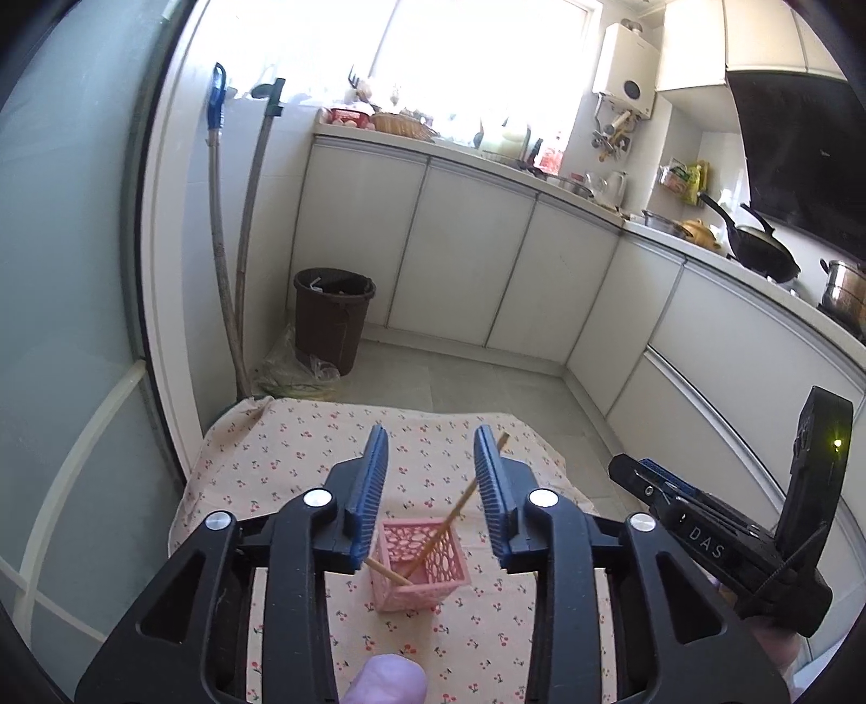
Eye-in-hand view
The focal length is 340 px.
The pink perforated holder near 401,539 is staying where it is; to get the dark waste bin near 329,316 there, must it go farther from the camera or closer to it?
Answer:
closer
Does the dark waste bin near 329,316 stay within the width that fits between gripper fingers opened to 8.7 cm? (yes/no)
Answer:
no
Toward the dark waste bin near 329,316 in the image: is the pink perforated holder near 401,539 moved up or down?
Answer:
up
